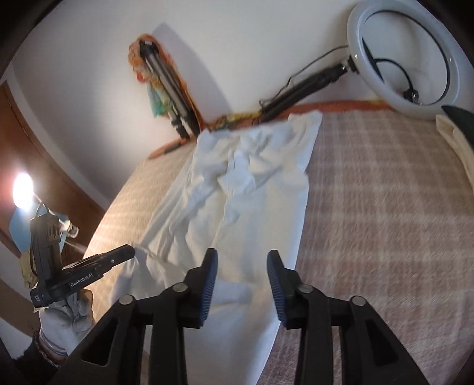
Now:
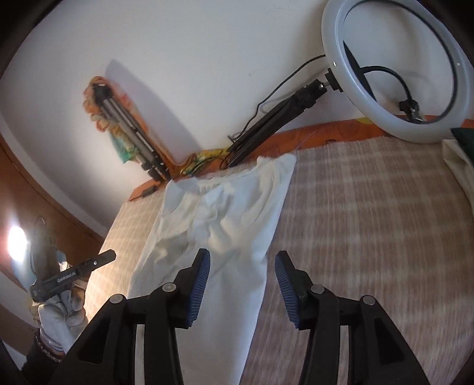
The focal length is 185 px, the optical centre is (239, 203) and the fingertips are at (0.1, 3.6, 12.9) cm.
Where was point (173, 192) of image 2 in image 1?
[207, 138]
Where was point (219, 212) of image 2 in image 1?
[258, 146]
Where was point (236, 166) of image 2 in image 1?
[268, 122]
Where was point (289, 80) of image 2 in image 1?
[318, 61]
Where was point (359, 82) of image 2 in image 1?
[373, 68]
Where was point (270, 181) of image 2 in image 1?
[303, 127]
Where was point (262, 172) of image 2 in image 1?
[295, 122]
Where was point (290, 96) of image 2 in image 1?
[318, 73]
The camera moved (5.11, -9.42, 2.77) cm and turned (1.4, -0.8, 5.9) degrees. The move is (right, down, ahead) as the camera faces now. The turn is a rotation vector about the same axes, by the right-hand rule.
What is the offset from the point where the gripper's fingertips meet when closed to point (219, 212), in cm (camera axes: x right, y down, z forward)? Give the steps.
In image 1: (258, 146)
Lens distortion: small
Corrected for the turn = (258, 146) rotated by (-1.4, 0.8, -5.9) degrees = (255, 149)
Disparity in y = 149 - 212 = -63 px
Pixels from centre = 149 - 203 = -54 px
Depth = (focal length * move down - pixels from centre * move ahead) / disparity = (185 * (-9.42) - (-54) * 2.77) / (-63) = (-1742.7 - (-149.58)) / (-63) = -1593.12 / (-63) = 25.3 cm
Right of the camera = (x - centre x) * depth / focal length = (219 - 239) * 25.3 / 185 = -2.7 cm
Down from the camera = (y - centre y) * depth / focal length = (212 - 203) * 25.3 / 185 = 1.2 cm
From the fingertips = (right, down, depth) - fingertips = (-2.7, 1.2, 25.3) - (0.1, 3.6, 12.9) = (-2.8, -2.4, 12.4) cm
Between the fingers? no
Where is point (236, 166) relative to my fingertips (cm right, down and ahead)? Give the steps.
In image 1: (268, 122)
Lens distortion: too large to triangulate
Depth ~ 31.9 cm
Right of the camera = (x - centre x) * depth / focal length = (236 - 239) * 31.9 / 185 = -0.5 cm
Down from the camera = (y - centre y) * depth / focal length = (166 - 203) * 31.9 / 185 = -6.4 cm
From the fingertips = (right, down, depth) - fingertips = (-0.5, -6.4, 31.9) - (0.1, 3.6, 12.9) = (-0.6, -10.0, 19.0) cm
Between the fingers? no
